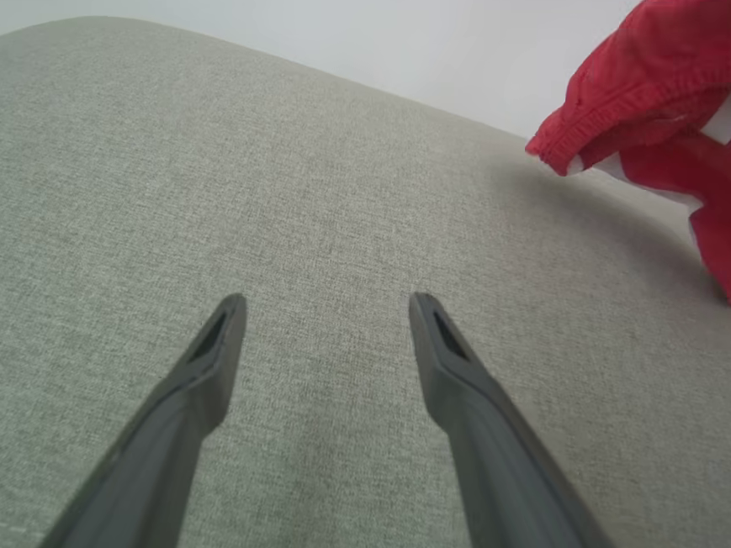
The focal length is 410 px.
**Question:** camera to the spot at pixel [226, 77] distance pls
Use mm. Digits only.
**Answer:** 309

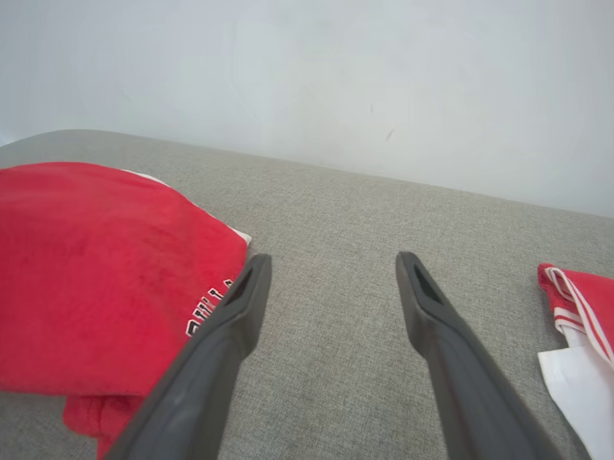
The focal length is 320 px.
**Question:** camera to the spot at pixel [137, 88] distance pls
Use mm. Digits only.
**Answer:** 660

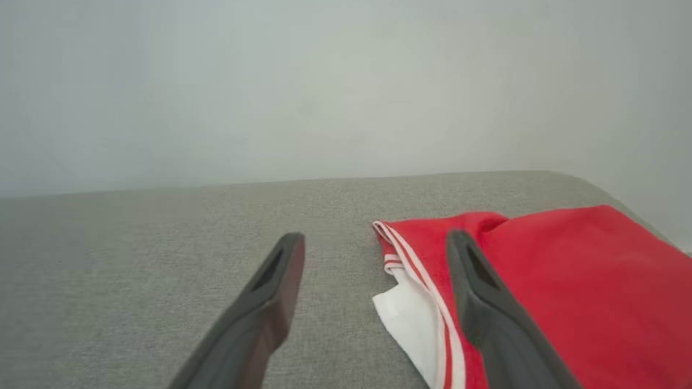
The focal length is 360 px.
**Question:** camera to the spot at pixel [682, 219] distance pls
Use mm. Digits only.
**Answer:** 569

